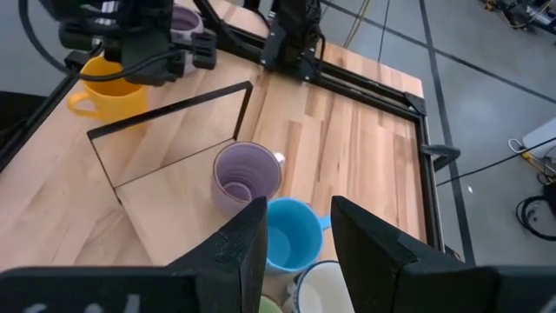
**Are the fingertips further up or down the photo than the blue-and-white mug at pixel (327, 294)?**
Up

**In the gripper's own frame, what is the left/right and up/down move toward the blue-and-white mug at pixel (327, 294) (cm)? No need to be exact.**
Right by 5cm; down by 22cm

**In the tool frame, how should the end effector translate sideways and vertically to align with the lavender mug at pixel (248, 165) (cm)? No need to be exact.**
Left by 5cm; down by 9cm

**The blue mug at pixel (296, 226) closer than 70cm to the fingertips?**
Yes

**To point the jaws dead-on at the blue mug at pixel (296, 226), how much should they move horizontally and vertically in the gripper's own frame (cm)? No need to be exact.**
Right by 2cm; down by 16cm

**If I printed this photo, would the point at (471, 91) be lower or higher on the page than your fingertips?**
Higher

